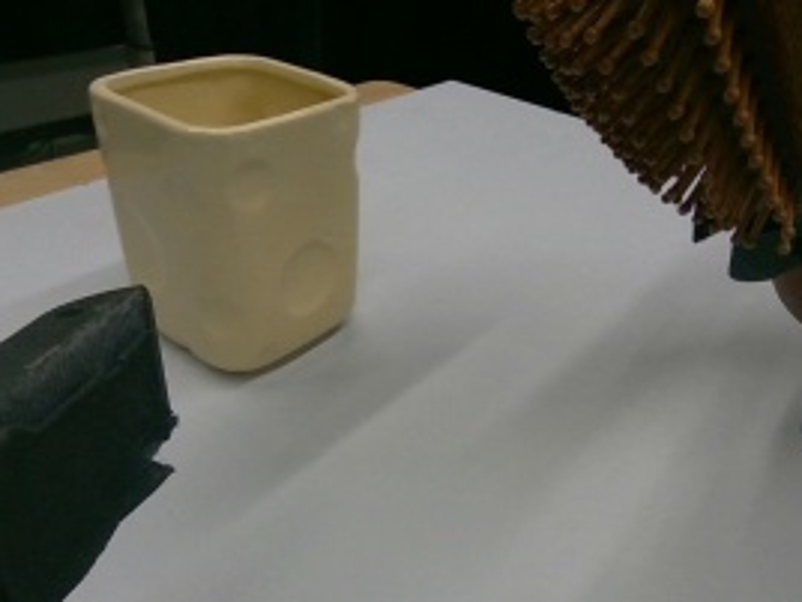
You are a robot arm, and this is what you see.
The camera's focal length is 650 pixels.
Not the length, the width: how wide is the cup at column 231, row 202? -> Probably around 9.8 cm.
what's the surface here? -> table with a white covering
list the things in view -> cream cup, brown bristled brush, dark gripper fingers
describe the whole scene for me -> A cream, rounded-square cup with round dimples stands on a white-covered table. A brush with brown bristles comes in at the upper right, and a dark gripper finger is at the lower left. The background is mostly dark.
